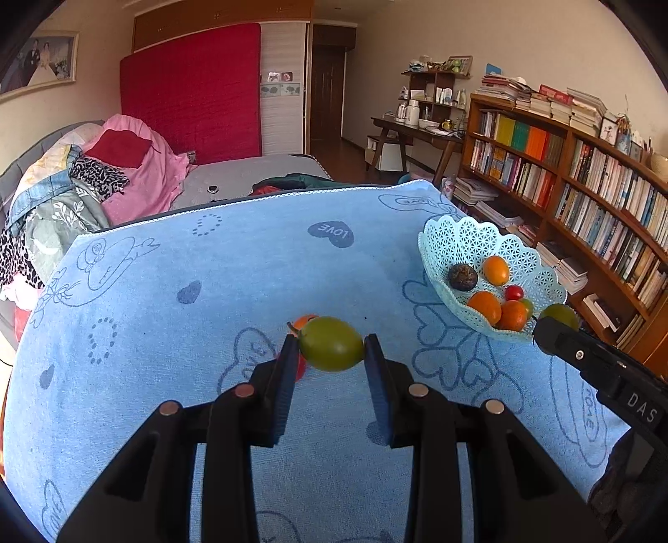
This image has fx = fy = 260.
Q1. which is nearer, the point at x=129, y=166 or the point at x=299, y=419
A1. The point at x=299, y=419, I think.

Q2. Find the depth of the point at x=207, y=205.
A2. Estimated at 44.8 centimetres.

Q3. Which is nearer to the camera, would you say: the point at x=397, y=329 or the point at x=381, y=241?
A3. The point at x=397, y=329 is nearer the lens.

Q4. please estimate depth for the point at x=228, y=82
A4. Somewhere near 204.4 centimetres.

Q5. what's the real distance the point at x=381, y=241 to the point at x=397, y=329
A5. Best guess: 15.1 centimetres.

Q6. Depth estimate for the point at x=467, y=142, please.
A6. Around 143.8 centimetres.

